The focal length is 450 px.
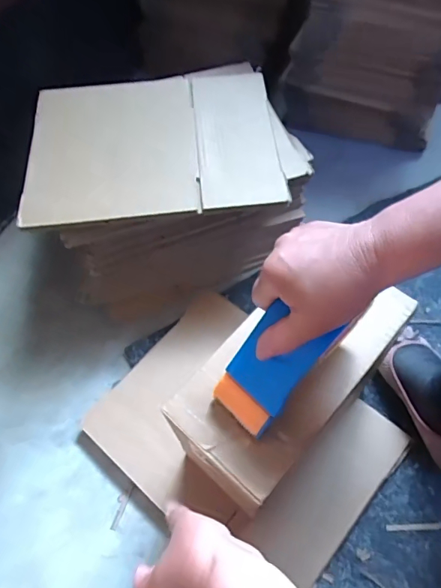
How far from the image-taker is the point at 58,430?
0.679 metres

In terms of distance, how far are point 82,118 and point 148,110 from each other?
0.353 feet

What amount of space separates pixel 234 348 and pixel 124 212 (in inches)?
11.27

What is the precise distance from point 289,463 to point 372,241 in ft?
0.707

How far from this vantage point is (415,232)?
0.291 metres

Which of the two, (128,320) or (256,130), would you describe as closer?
(256,130)

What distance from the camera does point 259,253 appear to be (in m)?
0.808

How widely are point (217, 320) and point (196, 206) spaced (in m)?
0.202

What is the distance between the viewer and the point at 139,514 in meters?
0.615

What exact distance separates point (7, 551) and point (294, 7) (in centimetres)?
97.8

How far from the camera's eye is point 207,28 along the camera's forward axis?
38.61 inches

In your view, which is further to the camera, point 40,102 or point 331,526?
point 40,102

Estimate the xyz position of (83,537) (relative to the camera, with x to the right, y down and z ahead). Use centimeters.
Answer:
(-18.5, 32.9, 60.7)

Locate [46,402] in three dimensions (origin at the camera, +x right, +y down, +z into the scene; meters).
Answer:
(-0.274, 0.171, 0.707)

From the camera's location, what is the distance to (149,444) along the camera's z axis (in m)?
0.639

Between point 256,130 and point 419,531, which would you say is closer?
point 419,531

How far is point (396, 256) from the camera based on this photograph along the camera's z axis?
300 mm

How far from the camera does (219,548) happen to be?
34.6cm

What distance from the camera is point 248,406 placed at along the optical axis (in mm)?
397

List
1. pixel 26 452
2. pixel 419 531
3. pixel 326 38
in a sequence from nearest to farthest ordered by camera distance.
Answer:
pixel 419 531
pixel 26 452
pixel 326 38

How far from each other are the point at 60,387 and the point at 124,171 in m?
0.356

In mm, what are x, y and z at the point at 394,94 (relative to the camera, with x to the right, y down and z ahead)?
(332, -380, 854)

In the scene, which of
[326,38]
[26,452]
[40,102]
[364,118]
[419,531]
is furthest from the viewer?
[364,118]
